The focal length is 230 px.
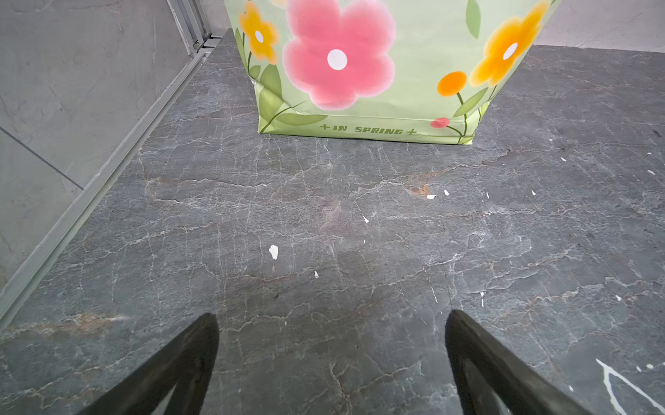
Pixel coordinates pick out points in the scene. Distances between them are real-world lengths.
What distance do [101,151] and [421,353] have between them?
1.195 ft

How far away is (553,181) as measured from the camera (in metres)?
0.200

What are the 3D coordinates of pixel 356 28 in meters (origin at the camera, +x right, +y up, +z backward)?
(0.014, 0.088, -0.130)

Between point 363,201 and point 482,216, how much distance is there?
0.092 metres

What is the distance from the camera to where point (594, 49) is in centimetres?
32.8

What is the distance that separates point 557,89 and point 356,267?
1.051 ft

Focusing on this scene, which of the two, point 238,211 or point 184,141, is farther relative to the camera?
point 184,141

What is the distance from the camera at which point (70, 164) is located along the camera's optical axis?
0.236 metres

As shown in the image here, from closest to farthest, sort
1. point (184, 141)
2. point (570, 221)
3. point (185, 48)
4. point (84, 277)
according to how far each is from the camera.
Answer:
point (84, 277), point (570, 221), point (184, 141), point (185, 48)

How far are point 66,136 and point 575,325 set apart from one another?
441 mm

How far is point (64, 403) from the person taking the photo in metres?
0.120

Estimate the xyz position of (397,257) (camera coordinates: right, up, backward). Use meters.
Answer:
(0.045, -0.040, -0.161)

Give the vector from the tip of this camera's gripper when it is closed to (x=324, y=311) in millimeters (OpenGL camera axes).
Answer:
(-4, -15, -48)

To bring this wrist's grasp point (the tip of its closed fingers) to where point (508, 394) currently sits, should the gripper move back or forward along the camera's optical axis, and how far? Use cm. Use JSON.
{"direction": "back", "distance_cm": 3.0}

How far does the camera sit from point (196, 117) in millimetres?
242

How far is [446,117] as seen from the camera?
176 mm

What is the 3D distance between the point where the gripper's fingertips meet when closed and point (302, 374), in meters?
0.053

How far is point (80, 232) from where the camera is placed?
0.171m

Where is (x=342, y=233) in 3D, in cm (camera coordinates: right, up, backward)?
(0.8, -2.6, -17.1)

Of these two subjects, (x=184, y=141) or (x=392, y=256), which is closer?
(x=392, y=256)

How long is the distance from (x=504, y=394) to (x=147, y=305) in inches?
7.15

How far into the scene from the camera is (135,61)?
0.295m

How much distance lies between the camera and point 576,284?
0.504ft

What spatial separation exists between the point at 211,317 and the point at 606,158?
0.336 meters

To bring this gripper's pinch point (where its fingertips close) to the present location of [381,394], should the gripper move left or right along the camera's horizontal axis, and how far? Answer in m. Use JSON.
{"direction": "right", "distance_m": 0.027}

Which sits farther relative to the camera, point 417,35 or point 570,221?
point 570,221

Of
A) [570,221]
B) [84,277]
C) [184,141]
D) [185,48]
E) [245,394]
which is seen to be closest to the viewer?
[245,394]
